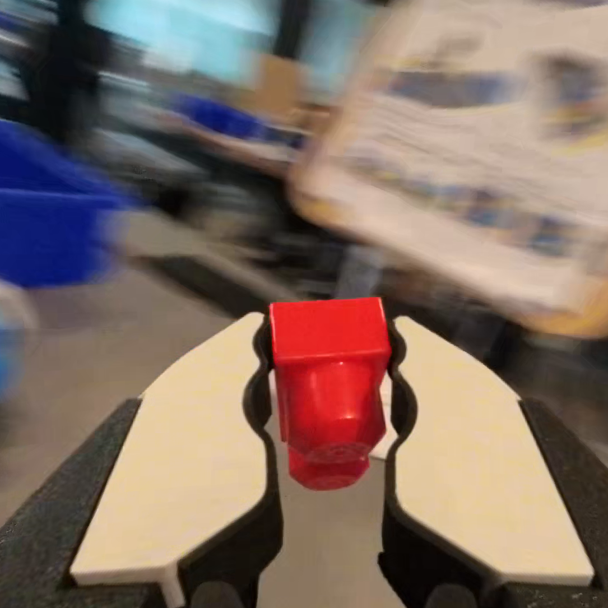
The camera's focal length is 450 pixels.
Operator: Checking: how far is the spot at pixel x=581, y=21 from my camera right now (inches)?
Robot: 16.0 in
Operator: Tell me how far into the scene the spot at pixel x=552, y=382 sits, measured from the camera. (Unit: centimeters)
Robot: 290.3 cm
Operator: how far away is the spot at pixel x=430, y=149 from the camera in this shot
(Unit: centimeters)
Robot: 44.4 cm
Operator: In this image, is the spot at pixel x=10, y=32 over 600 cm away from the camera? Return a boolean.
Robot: False
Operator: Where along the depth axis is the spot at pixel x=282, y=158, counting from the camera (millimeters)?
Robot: 2130 mm
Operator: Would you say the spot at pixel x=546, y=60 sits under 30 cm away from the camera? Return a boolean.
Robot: False
